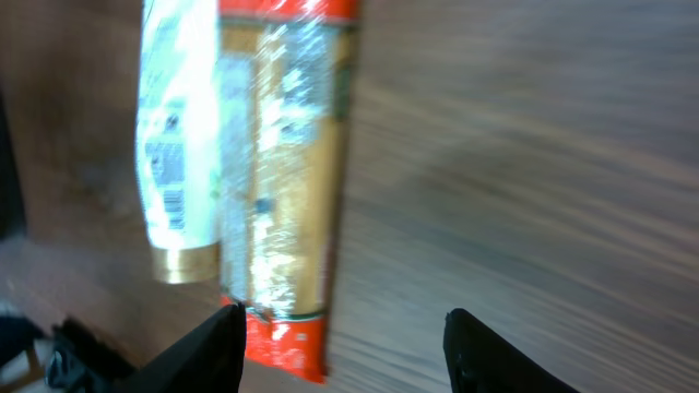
**Question:** If the long spaghetti packet at pixel (x=285, y=64) were pushed sideways until it fit snugly against the barcode at pixel (x=173, y=197), which way would it travel in the photo, right or left?
**Answer:** Left.

**Question:** Suppose the barcode at pixel (x=173, y=197) slid a tiny bit left within the picture. Would its on-screen distance from the long spaghetti packet at pixel (x=285, y=64) grow?
**Answer:** Yes.

